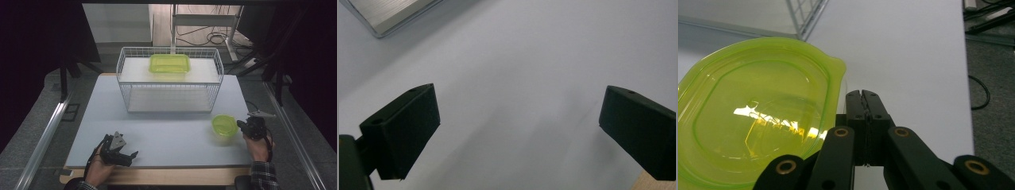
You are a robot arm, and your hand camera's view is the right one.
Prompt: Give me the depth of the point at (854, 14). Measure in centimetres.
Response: 23.8 centimetres

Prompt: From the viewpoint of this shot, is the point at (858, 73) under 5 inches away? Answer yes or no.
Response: No

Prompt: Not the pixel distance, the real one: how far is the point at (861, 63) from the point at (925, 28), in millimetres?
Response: 103 millimetres

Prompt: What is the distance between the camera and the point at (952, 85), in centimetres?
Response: 18.1 centimetres

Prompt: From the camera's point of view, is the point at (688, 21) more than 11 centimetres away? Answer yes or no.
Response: Yes

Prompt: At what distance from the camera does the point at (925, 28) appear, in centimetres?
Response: 22.3 centimetres

